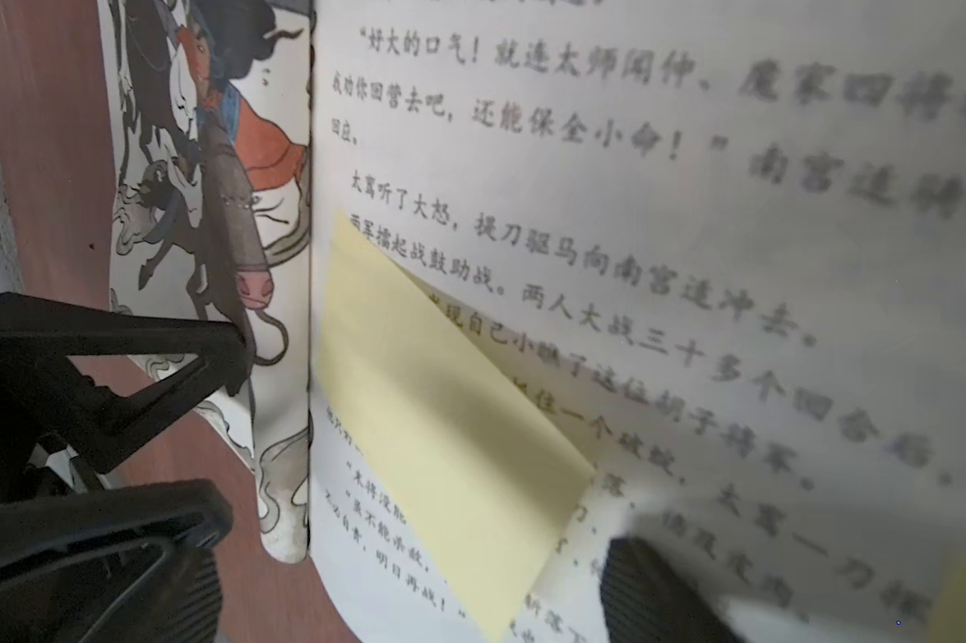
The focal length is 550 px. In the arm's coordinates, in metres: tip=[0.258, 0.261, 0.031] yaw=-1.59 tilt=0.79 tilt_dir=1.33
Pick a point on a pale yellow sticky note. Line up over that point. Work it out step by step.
Pale yellow sticky note: at (481, 470)
Where the gripper would land: (506, 505)
Offset right in the image ~ -0.007 m
Offset up in the image ~ 0.004 m
Image right, in the arm's axes = (cos(yaw), sin(yaw)) = (cos(-1.59), sin(-1.59)) = (-0.019, -1.000)
Image up, in the arm's axes = (-sin(yaw), cos(yaw)) = (1.000, -0.019)
Move = offset right * image right + offset up * image up = -0.007 * (-0.019, -1.000) + 0.004 * (1.000, -0.019) = (0.004, 0.007) m
Goal = tip + move = (0.258, 0.261) + (0.004, 0.007) = (0.262, 0.268) m
Length of the move = sqrt(0.004**2 + 0.007**2) = 0.008 m
Already lined up (within 0.02 m)? 0.008 < 0.02, so yes
